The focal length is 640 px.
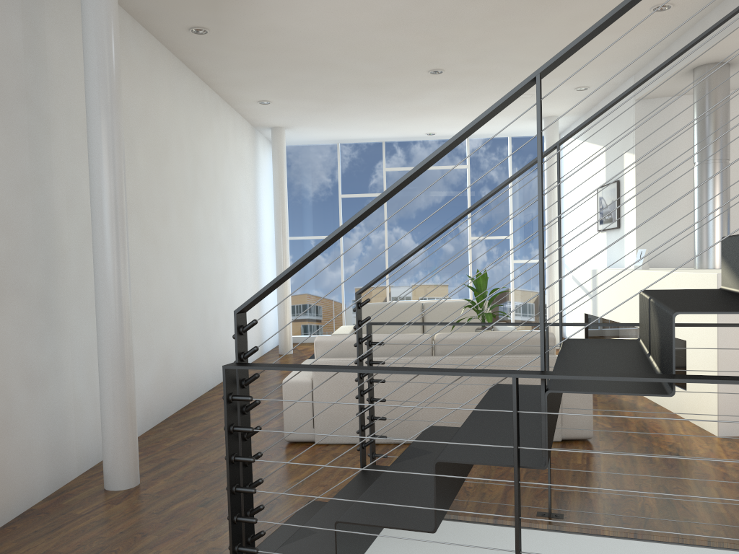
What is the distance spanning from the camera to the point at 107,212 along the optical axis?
8.84ft

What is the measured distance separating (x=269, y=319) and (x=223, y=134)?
2.37m

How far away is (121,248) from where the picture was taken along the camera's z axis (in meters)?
2.73

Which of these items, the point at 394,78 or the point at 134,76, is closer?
the point at 134,76

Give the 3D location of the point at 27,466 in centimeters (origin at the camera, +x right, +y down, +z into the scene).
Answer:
(-137, 69, 256)

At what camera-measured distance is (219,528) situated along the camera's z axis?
7.61ft

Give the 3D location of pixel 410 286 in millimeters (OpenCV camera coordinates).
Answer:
(496, -94, 7785)

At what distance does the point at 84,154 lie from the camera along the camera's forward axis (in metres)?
3.09

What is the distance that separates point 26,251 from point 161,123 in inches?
69.4

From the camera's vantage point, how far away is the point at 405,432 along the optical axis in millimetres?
3323

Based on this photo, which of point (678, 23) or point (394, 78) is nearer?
point (678, 23)

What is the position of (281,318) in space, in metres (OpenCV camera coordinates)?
(-0.93, 0.26, 6.81)

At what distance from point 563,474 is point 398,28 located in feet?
9.19

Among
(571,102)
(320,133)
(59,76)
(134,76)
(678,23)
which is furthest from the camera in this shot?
(320,133)

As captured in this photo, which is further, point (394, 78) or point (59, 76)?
point (394, 78)

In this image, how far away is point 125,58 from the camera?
359 cm

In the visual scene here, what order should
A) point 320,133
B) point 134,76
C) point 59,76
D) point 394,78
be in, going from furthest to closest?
point 320,133, point 394,78, point 134,76, point 59,76

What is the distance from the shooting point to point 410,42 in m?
4.25

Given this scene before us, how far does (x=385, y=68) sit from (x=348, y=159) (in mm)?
2979

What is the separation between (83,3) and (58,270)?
114cm

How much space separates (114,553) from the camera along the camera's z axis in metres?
2.14

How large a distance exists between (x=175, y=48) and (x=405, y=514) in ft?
12.2

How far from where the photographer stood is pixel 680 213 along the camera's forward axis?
5092 mm
